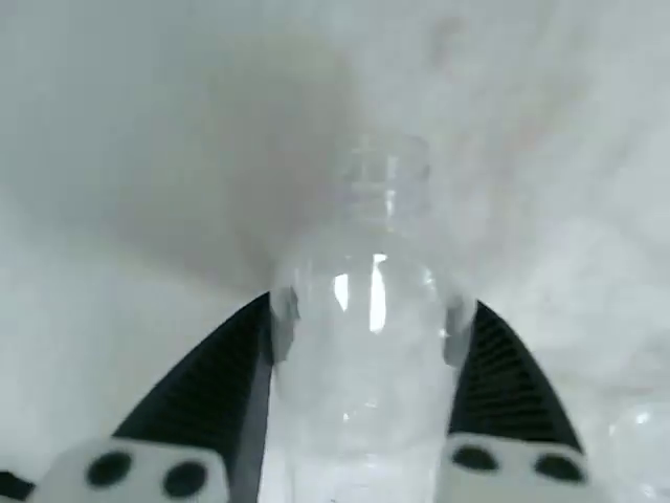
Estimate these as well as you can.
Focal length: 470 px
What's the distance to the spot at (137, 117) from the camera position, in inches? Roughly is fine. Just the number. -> 5
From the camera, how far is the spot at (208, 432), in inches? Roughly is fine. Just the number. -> 3
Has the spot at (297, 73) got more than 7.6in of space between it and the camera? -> No.
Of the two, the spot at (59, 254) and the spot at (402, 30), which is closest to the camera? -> spot at (402, 30)
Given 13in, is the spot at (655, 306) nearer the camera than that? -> Yes.
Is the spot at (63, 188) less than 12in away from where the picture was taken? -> Yes.
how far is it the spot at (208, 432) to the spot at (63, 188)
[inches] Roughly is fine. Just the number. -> 4
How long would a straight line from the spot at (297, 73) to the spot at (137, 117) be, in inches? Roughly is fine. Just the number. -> 2
